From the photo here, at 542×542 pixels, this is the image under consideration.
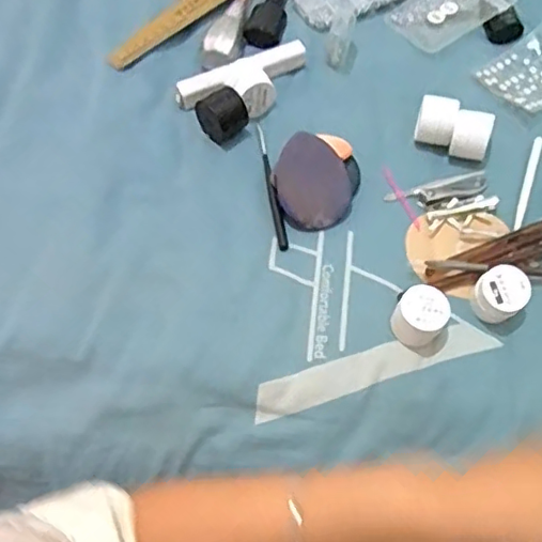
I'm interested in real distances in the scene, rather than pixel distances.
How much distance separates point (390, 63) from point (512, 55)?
105 millimetres

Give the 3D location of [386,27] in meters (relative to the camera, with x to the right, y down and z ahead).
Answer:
(0.102, -0.203, 0.571)

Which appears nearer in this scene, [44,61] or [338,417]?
[338,417]

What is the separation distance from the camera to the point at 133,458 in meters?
0.412

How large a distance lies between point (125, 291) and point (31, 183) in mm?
118

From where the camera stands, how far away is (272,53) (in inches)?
21.09

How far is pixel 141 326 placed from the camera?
1.400 feet

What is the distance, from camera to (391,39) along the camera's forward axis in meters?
0.568

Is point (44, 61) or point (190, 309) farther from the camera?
point (44, 61)

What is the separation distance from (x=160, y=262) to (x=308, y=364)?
13.0 centimetres

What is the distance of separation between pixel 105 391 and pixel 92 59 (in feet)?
0.942

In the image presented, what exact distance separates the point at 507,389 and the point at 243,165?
26.5cm

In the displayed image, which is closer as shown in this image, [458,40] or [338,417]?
[338,417]

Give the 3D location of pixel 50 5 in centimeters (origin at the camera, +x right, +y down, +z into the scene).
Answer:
(-18.6, -21.7, 57.7)

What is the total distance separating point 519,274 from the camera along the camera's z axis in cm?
41.4

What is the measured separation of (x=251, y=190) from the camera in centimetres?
48.7

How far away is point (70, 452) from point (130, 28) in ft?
1.200

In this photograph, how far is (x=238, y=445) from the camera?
1.327 ft

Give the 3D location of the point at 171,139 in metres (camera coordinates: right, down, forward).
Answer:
(-0.078, -0.098, 0.515)

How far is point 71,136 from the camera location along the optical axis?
1.655 ft

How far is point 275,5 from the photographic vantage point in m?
0.585
